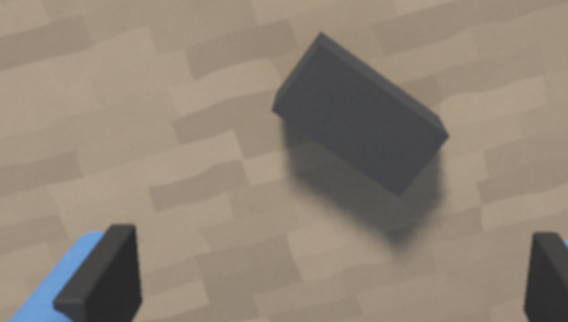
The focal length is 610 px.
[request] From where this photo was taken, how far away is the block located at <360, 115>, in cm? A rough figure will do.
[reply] About 22 cm
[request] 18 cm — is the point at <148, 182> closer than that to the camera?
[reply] No
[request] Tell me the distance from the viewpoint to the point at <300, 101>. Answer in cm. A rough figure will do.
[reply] About 22 cm
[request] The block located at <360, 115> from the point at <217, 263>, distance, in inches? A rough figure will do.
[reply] About 4 in
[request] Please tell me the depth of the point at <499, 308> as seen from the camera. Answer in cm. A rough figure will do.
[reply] About 27 cm
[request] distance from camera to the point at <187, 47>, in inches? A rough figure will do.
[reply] About 9 in
